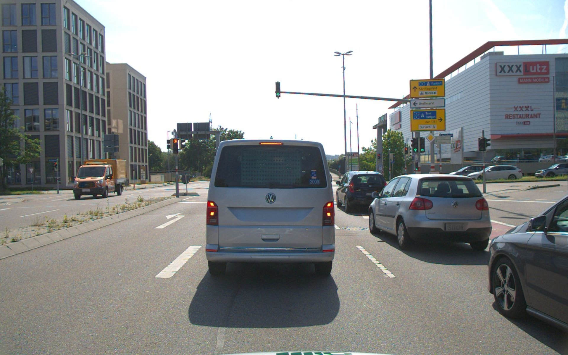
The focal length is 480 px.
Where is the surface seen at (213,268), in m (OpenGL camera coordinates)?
(-1.06, -1.26, -6.77)

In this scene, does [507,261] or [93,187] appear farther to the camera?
[93,187]

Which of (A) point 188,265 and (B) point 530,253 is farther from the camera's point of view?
(A) point 188,265

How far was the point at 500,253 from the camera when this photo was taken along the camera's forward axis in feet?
18.0

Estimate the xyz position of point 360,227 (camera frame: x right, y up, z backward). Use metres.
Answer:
(2.02, -1.40, -13.36)

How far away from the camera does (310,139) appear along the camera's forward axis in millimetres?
6615

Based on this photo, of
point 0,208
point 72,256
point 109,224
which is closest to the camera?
point 72,256

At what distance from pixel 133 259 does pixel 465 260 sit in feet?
19.0

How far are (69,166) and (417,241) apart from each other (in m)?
68.3

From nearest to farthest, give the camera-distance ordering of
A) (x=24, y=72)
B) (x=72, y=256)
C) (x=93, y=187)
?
1. (x=72, y=256)
2. (x=93, y=187)
3. (x=24, y=72)

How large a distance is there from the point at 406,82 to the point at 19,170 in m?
59.9

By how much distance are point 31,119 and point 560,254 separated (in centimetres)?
7680

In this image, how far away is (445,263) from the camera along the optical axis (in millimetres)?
8101

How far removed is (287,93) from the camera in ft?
89.5

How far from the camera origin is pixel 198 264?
802cm

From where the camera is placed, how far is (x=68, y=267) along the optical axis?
25.5 ft

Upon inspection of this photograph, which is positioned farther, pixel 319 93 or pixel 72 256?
pixel 319 93

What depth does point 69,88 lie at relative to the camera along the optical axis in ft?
227

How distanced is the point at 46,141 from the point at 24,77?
30.0 ft

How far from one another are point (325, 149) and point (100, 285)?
11.7 feet

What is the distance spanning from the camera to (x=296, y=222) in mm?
6455

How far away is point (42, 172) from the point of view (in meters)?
67.1

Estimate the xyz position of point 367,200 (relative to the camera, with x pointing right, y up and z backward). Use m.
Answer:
(2.93, -0.91, -17.72)
